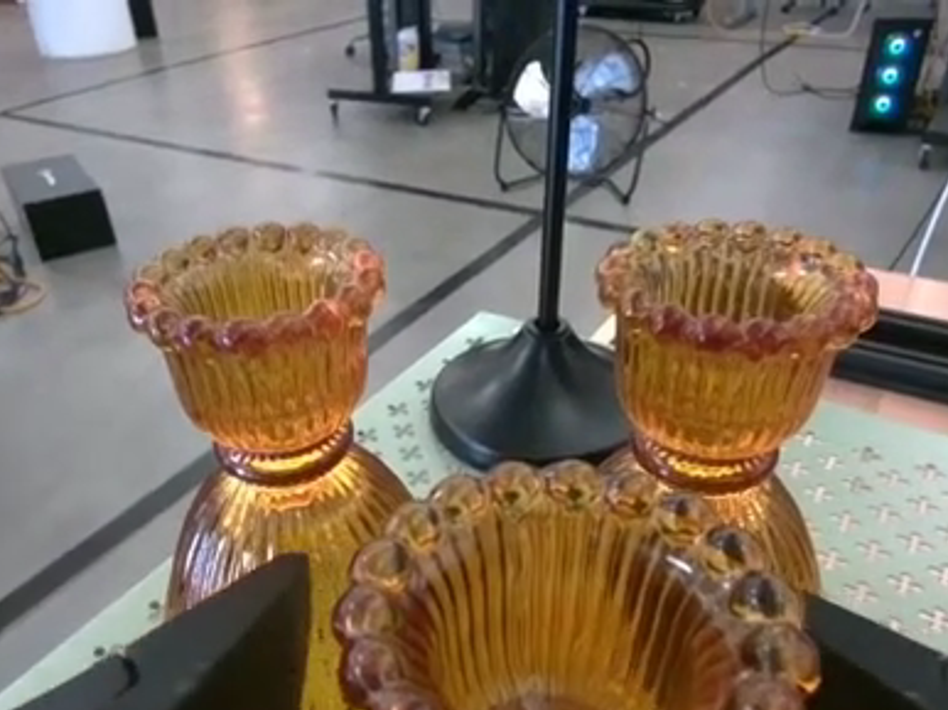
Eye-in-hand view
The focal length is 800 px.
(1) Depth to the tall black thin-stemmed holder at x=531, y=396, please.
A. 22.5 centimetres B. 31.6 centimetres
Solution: A. 22.5 centimetres
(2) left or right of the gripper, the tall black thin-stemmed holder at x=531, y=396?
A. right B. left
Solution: A. right
